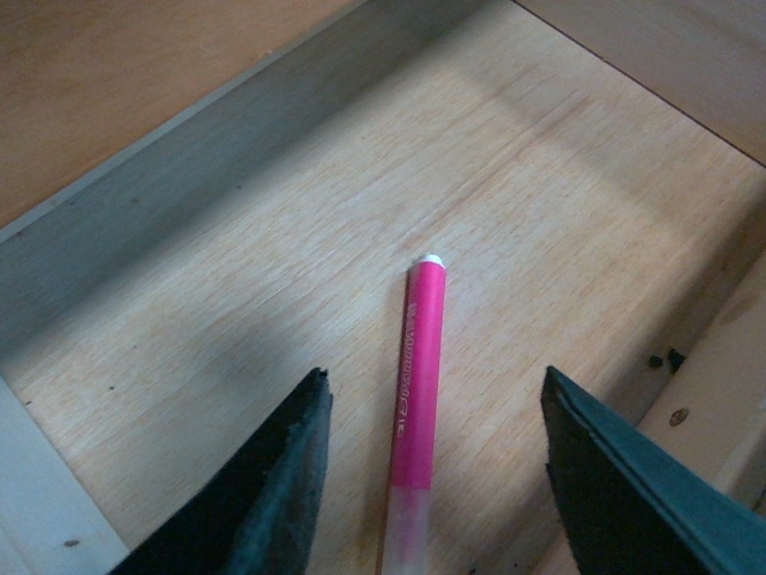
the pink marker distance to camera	19.6cm
